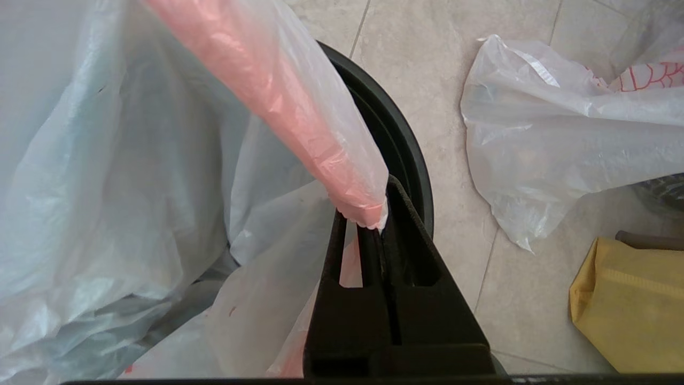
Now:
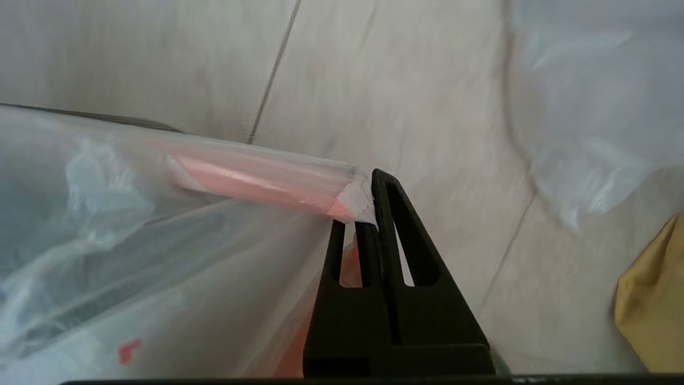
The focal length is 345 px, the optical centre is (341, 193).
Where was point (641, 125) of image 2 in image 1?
[546, 175]
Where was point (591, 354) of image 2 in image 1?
[563, 353]
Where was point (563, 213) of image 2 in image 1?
[519, 239]
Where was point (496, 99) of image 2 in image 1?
[462, 166]
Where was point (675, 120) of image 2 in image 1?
[561, 171]
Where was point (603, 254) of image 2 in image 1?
[554, 270]
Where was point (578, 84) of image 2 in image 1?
[508, 154]
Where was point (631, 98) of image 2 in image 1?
[538, 160]
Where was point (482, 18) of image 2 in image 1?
[446, 117]
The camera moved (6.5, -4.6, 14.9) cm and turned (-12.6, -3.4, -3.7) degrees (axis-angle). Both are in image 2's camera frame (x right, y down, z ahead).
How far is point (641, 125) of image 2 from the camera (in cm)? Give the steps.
Same point in image 1: (546, 175)
Lens distortion: too large to triangulate
Depth: about 24.8 cm
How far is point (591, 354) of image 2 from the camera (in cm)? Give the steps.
Same point in image 1: (563, 353)
Lens distortion: small
Without the rotation = (563, 353) rotated by (12.6, 3.4, 3.7) degrees = (566, 286)
Shift in y = 286 - 354 = -68 px
Pixels from centre = 286 - 193 = 93 px
Depth = (focal length * move down - pixels from centre * move ahead) / shift = (345 * (-4.6) - 93 * 14.9) / (-68) = (-1587 - 1385.7) / (-68) = -2972.7 / (-68) = 43.7 cm
